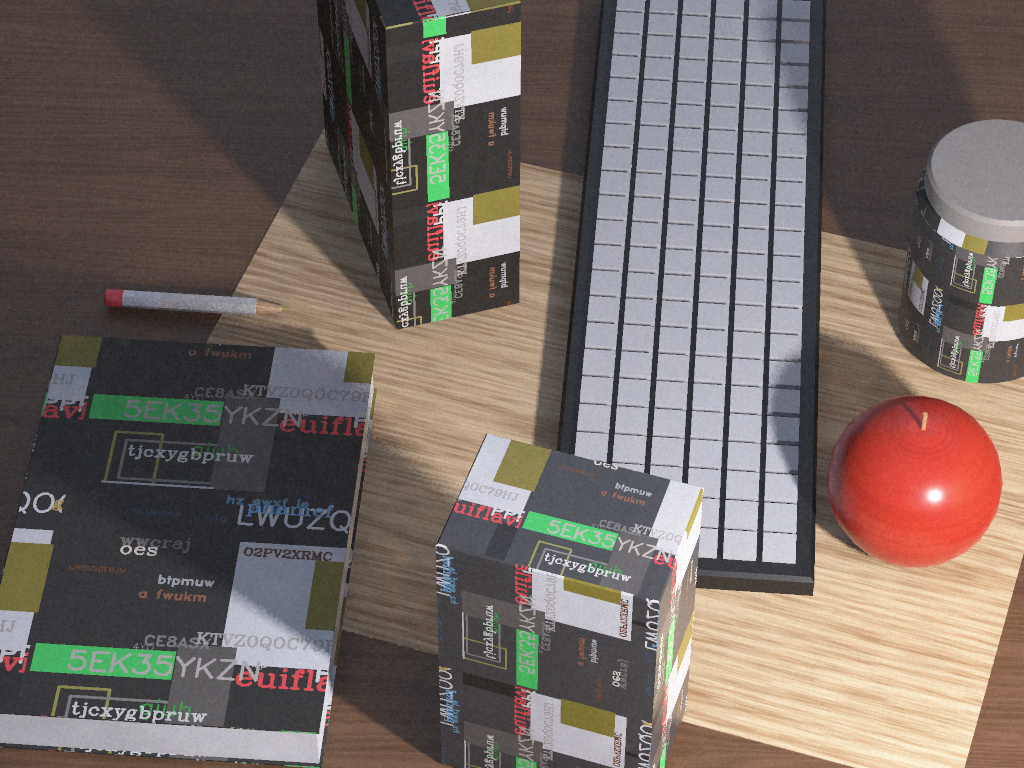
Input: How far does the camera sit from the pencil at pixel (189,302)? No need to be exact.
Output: 1.5 m.
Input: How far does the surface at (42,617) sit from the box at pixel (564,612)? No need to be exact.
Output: 0.3 m.
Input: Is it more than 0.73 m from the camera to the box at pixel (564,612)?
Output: Yes.
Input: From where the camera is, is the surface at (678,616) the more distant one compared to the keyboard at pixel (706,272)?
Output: No.
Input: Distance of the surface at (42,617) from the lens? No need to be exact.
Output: 1.4 m.
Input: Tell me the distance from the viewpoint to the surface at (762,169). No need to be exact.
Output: 1.6 m.
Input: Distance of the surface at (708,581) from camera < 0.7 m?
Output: No.
